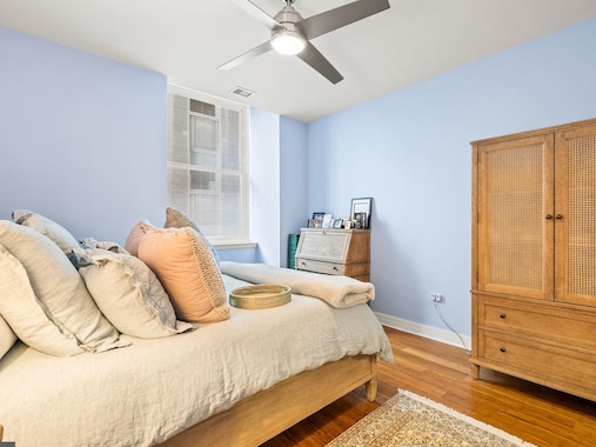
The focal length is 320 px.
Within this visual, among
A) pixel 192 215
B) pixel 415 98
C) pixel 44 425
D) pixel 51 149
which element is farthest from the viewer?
pixel 192 215

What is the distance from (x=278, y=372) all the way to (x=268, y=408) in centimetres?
20

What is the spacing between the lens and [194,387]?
3.86 ft

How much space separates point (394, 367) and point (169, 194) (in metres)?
2.78

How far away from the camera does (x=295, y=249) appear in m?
4.03

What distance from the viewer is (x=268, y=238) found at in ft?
13.6

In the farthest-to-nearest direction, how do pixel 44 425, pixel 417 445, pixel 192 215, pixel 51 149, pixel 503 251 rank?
pixel 192 215 → pixel 51 149 → pixel 503 251 → pixel 417 445 → pixel 44 425

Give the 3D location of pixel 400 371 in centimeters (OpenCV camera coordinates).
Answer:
(75, 108, 235)

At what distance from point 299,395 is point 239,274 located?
3.23 ft

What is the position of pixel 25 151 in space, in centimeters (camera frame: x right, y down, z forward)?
(-203, -54, 247)

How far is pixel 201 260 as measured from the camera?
1371 millimetres

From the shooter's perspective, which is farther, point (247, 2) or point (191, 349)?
point (247, 2)

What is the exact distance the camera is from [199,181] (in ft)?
12.4

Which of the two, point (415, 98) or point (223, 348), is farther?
point (415, 98)

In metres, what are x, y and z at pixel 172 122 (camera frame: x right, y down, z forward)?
(-1.36, -1.10, 3.54)

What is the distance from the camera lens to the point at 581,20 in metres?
2.14

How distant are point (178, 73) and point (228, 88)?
0.51 meters

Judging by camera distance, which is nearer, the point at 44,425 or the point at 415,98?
the point at 44,425

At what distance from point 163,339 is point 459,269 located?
2509mm

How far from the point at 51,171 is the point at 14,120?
408 millimetres

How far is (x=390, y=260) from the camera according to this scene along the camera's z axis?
337 centimetres

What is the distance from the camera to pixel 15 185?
8.01ft

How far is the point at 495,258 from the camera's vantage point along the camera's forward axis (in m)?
2.13
